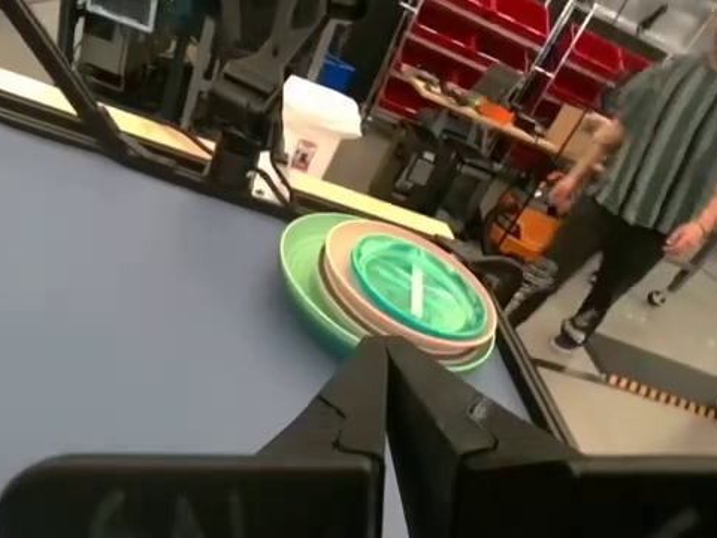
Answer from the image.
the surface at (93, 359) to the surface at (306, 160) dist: 2.1m
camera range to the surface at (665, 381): 2.6m
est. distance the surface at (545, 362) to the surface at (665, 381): 0.8m
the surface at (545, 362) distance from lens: 2.3m
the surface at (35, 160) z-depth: 0.5m
